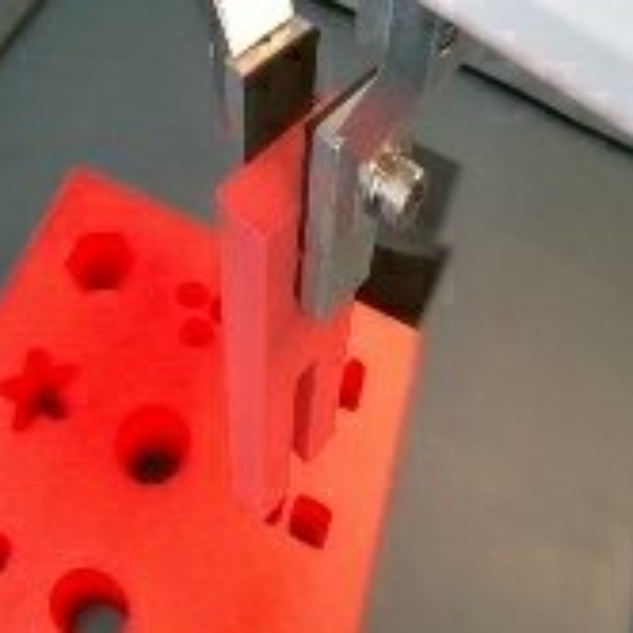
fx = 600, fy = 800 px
(1) Find the depth of the point at (509,329).
Solution: 43.8 cm
(2) Tell me the distance from the camera to the point at (623,211).
Solution: 51.0 cm
(3) How far is the point at (165,455) from where the picture was taken?
Solution: 33.7 cm
(4) Depth reading at the point at (604,409)?
Solution: 42.2 cm
(5) Find the distance between the point at (596,135) and the camera.
Solution: 54.6 cm
(6) How far are the point at (596,135) and the point at (486,165) from each other?
Solution: 11.4 cm
(7) Any idea how far the point at (509,329) is from the point at (165,455)?
Solution: 25.0 cm
(8) Relative to the camera, is the point at (310,573) nearer than the point at (486,165)?
Solution: yep
